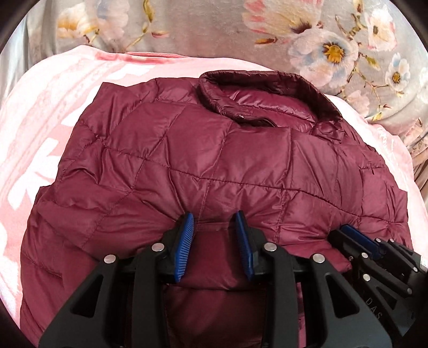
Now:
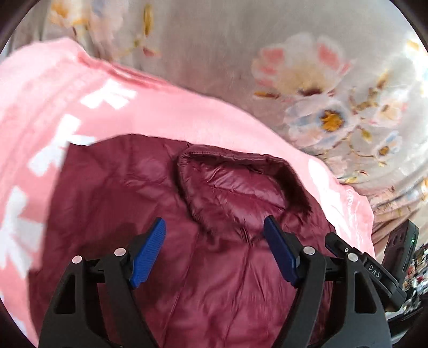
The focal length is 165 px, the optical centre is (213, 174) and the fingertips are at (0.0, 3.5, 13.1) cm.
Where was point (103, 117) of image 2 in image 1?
[129, 80]
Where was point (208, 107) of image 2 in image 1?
[219, 63]
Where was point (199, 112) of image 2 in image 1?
[213, 66]
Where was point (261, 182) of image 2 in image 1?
[283, 100]
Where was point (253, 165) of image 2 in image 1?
[269, 83]
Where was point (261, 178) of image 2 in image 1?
[282, 98]
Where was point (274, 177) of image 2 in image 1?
[294, 96]
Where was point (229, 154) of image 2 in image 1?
[243, 72]
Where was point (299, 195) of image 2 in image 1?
[323, 105]
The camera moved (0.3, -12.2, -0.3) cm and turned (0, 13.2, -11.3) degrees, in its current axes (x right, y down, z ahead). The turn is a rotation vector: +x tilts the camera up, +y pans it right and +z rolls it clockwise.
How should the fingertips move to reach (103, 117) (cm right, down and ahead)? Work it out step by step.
In image 1: (129, 80)
Lens distortion: too large to triangulate
Depth by eye ≈ 21.9 cm
Right of the camera ≈ -18.3 cm
Down from the camera ≈ -9.5 cm
From the fingertips = (right, down, depth) - fingertips = (-18.3, -9.5, 21.9) - (0.0, 3.5, 13.1) = (-18.3, -13.0, 8.8) cm
If I closed now, would that point be between the fingertips? no
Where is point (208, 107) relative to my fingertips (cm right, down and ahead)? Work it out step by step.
In image 1: (219, 63)
Lens distortion: too large to triangulate
Depth by eye ≈ 32.8 cm
Right of the camera ≈ -1.1 cm
Down from the camera ≈ -14.0 cm
From the fingertips = (right, down, depth) - fingertips = (-1.1, -14.0, 32.8) - (0.0, 3.5, 13.1) = (-1.1, -17.5, 19.7) cm
If I closed now, would that point be between the fingertips? no
